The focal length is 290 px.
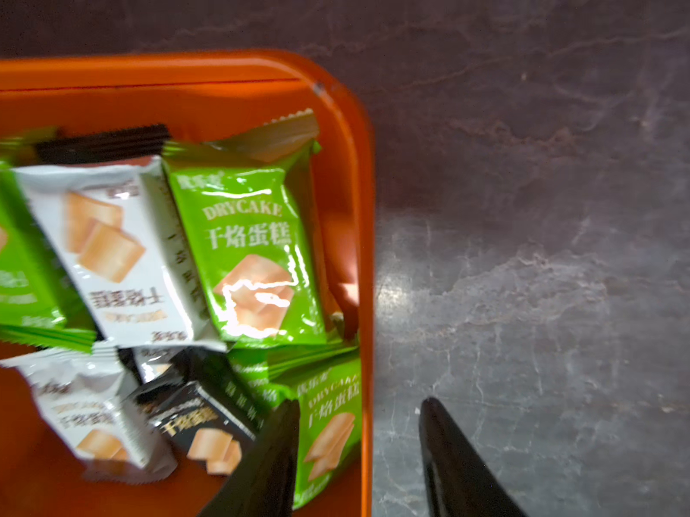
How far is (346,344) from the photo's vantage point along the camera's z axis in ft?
0.43

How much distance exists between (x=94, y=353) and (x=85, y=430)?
45 mm

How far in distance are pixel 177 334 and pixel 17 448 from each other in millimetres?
120

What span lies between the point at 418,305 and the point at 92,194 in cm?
13.4

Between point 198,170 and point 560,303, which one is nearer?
point 198,170

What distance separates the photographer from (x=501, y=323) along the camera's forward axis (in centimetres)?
14.0

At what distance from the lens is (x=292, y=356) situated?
0.12m

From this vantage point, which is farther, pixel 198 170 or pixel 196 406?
pixel 196 406

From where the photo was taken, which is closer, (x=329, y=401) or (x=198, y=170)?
(x=198, y=170)

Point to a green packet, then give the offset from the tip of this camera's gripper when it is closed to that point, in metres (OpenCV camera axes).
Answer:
(333, 430), offset (-0.010, 0.026, 0.042)

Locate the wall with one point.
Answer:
[366,224]

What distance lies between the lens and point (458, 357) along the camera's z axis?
0.15m

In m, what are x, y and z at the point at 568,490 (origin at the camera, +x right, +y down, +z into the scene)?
(0.142, 0.137, 0.181)

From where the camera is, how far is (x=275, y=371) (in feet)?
0.38

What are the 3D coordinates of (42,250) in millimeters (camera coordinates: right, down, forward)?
(-117, -3, 117)

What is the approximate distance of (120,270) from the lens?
0.11m

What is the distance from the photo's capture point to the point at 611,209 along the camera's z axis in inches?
4.46

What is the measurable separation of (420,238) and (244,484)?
100 millimetres

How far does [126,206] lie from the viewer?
10.1cm
